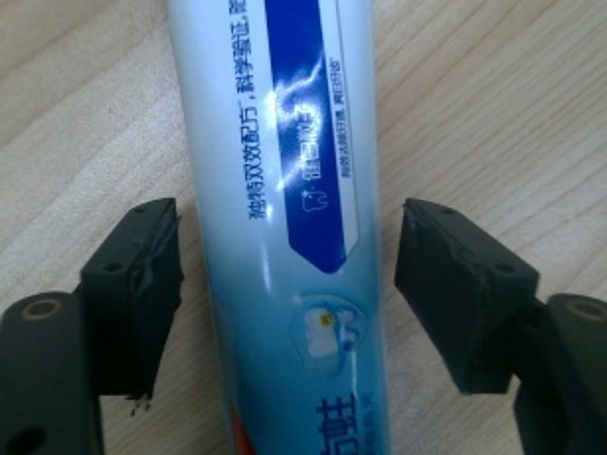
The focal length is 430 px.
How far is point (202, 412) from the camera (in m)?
0.119
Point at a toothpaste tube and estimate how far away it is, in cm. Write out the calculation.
Position in the image: (273, 54)
Endpoints: (204, 239), (378, 232)
Apparent span = √((378 − 204)² + (239 − 232)²) = 174 px
Actual span ≈ 3.4 cm
Depth = focal length × actual span / apparent span = 430 × 3.4 / 174 = 8.4 cm
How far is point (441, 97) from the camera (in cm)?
11.4
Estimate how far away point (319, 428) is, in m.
0.087
